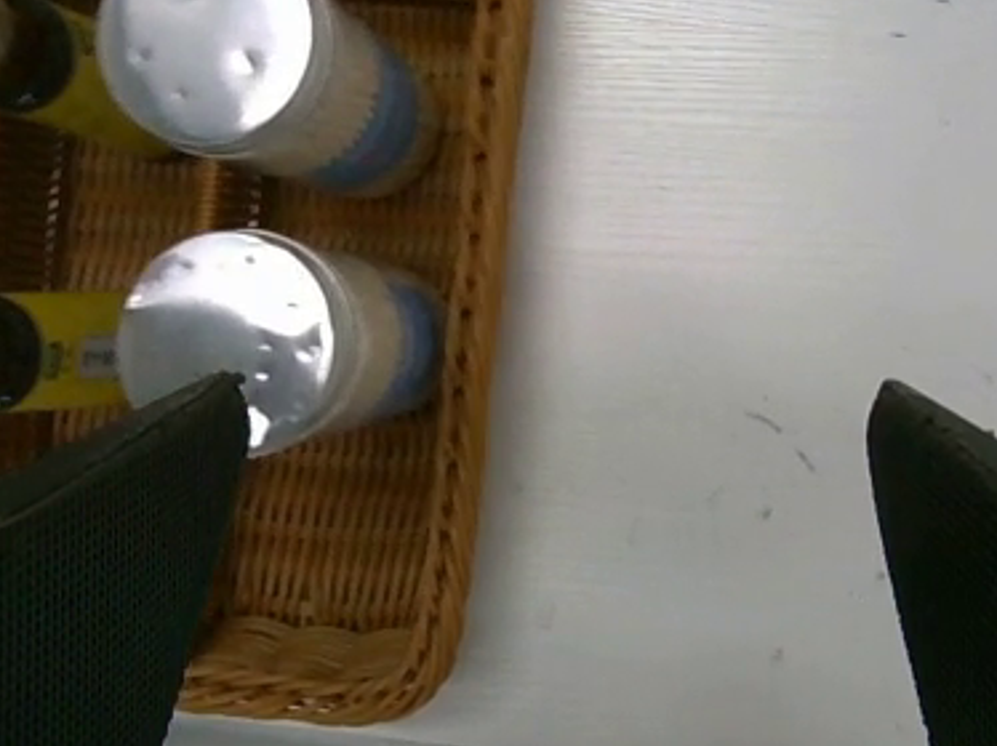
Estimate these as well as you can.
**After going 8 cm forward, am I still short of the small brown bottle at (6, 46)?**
Yes

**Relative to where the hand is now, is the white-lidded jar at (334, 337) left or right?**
left

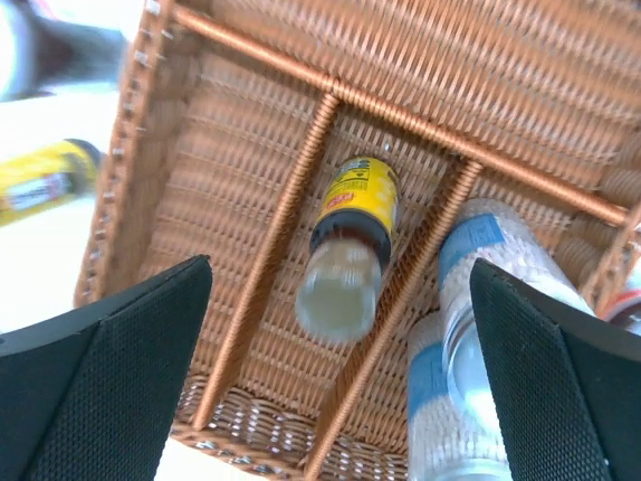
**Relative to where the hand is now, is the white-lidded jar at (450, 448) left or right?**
right

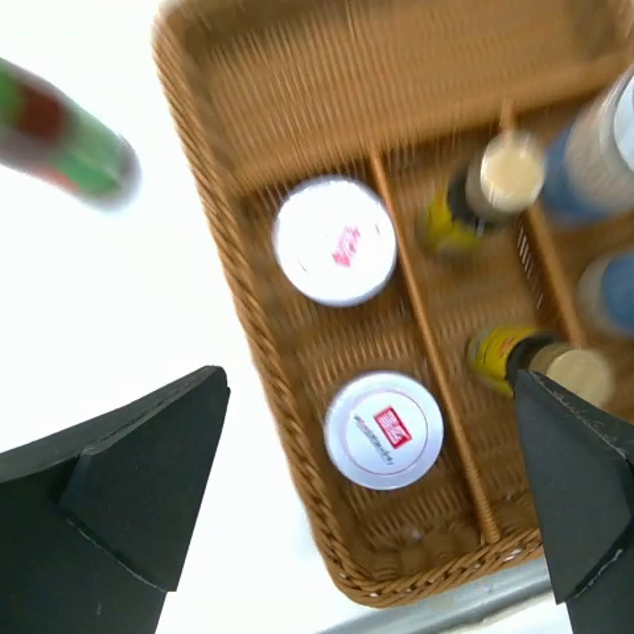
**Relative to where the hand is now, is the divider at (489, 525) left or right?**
right

